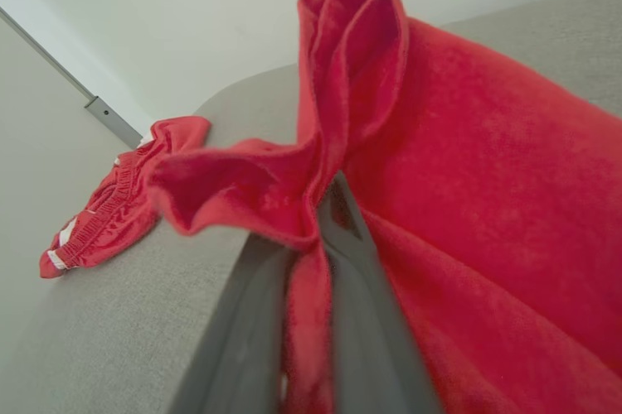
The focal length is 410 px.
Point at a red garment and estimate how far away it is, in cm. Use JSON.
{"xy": [119, 216], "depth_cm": 40.4}
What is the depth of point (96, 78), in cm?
102.5
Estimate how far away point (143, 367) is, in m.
0.264
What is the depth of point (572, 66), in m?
0.216
